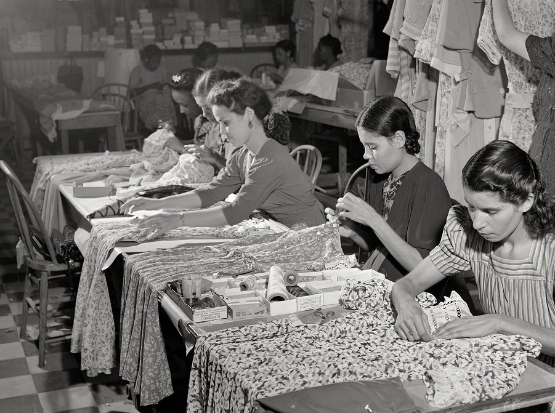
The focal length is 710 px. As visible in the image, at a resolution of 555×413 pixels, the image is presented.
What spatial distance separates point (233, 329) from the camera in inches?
81.7

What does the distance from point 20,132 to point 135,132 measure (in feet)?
10.2

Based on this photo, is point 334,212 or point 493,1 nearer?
point 334,212

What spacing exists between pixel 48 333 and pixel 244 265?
7.01 ft

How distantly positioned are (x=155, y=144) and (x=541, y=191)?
3.47 metres

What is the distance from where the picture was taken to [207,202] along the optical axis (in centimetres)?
383

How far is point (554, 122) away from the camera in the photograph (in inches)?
131

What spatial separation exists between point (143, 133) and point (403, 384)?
844cm

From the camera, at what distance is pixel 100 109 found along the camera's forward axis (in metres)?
8.33

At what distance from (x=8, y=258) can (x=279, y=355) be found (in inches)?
187

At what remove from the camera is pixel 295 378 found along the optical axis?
1732mm

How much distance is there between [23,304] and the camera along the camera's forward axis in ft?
14.4

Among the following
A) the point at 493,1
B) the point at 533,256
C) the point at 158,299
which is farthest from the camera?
the point at 493,1

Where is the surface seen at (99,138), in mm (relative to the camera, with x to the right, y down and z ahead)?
(-2450, -941, 9834)

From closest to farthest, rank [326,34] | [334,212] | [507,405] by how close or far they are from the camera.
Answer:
1. [507,405]
2. [334,212]
3. [326,34]

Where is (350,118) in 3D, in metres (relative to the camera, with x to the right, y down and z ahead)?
(0.66, -0.79, 6.41)

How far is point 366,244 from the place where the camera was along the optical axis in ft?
10.1

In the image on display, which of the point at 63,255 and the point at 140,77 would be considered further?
the point at 140,77

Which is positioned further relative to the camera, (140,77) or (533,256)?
(140,77)

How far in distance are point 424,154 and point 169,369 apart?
271 centimetres

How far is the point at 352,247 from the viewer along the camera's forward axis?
5.82m

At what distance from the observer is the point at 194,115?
528 cm

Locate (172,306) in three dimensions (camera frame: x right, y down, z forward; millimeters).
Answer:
(-353, 339, 2400)
